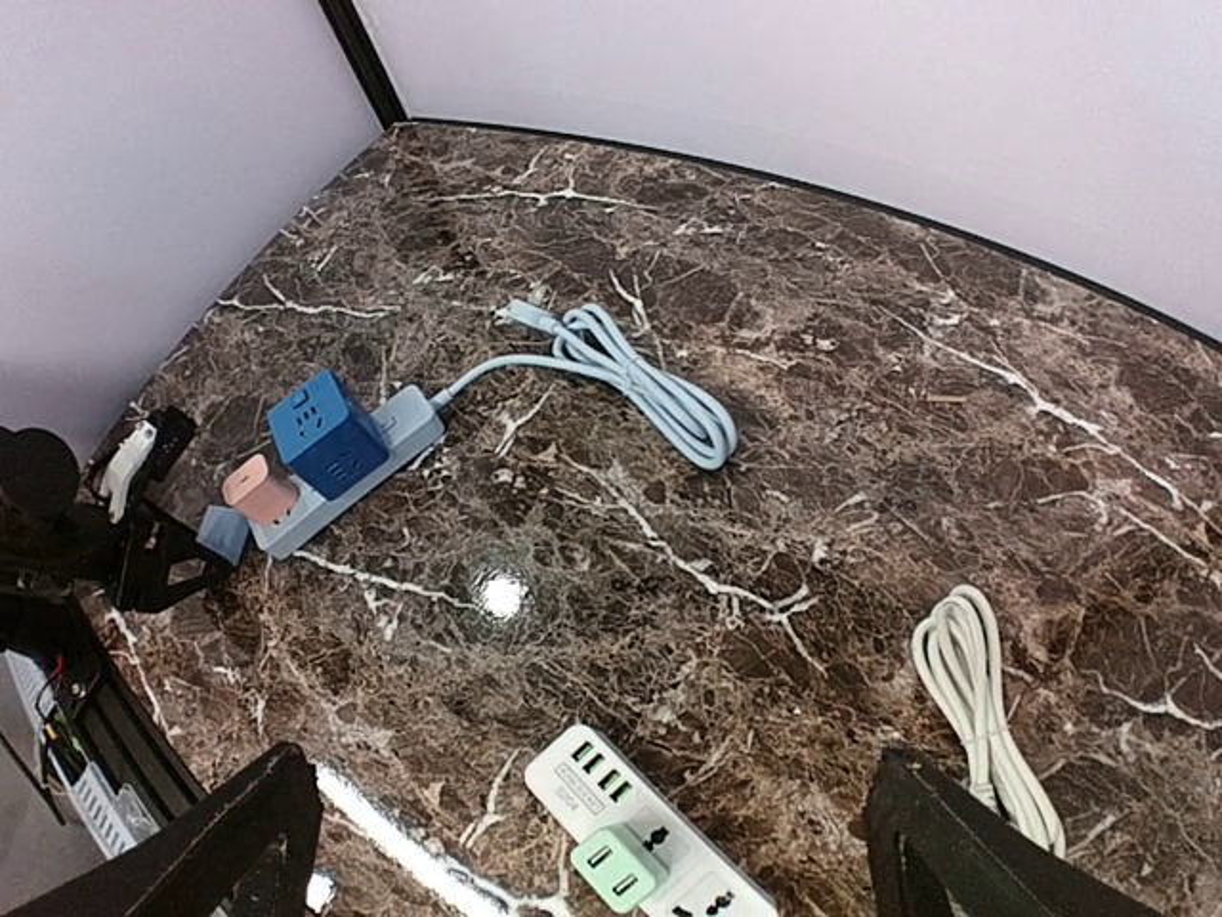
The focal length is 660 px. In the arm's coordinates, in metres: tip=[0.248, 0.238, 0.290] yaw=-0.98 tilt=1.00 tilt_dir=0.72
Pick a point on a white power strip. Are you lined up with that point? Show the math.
White power strip: pixel (583, 778)
Spot straight below the gripper: (697, 805)
Offset right in the picture ≈ -0.059 m
Offset up in the picture ≈ 0.017 m
Picture right, in the arm's axes = (cos(yaw), sin(yaw)) = (cos(-0.98), sin(-0.98)) = (0.557, -0.830)
Picture up, in the arm's axes = (-sin(yaw), cos(yaw)) = (0.830, 0.557)
Move = offset right × picture right + offset up × picture up = -0.059 × (0.557, -0.830) + 0.017 × (0.830, 0.557) = (-0.019, 0.058) m
Goal = tip + move = (0.248, 0.238) + (-0.019, 0.058) = (0.229, 0.296) m
Length of the move = √((-0.019)² + 0.058²) = 0.061 m
Lined up (within 0.02 m)? 0.061 ≥ 0.02, so no
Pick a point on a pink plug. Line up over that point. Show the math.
Pink plug: pixel (260, 495)
Spot straight below the gripper: (697, 805)
Offset right in the picture ≈ -0.295 m
Offset up in the picture ≈ 0.200 m
Picture right, in the arm's axes = (cos(yaw), sin(yaw)) = (cos(-0.98), sin(-0.98)) = (0.557, -0.830)
Picture up, in the arm's axes = (-sin(yaw), cos(yaw)) = (0.830, 0.557)
Move = offset right × picture right + offset up × picture up = -0.295 × (0.557, -0.830) + 0.200 × (0.830, 0.557) = (0.002, 0.356) m
Goal = tip + move = (0.248, 0.238) + (0.002, 0.356) = (0.250, 0.594) m
Length of the move = √(0.002² + 0.356²) = 0.356 m
Lined up before moving (within 0.02 m)? 0.356 ≥ 0.02, so no
